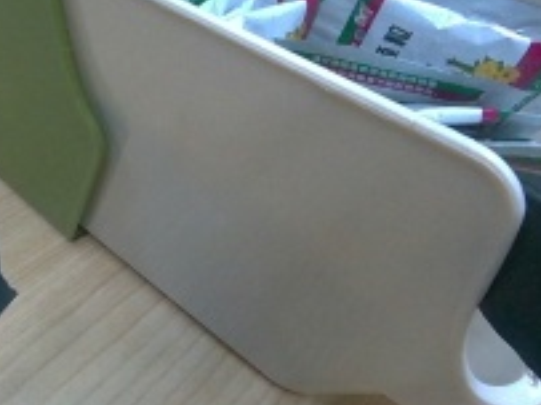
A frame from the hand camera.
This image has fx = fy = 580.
Would you say the box located at (286, 206) is behind the spot at (531, 267), depth-wise, from the camera's view?
Yes
Which object has the greater depth, the spot at (465, 334) or the spot at (97, 398)? Answer in a sentence.
Between the spot at (465, 334) and the spot at (97, 398), the more distant from the lens is the spot at (97, 398).
At what distance from the camera does the spot at (57, 169) appear? Tell me briefly.
The scene depth at the spot at (57, 169) is 172 mm.
Report the depth value at the spot at (513, 187). Answer in a sentence.
From the lens, the spot at (513, 187) is about 79 mm away.
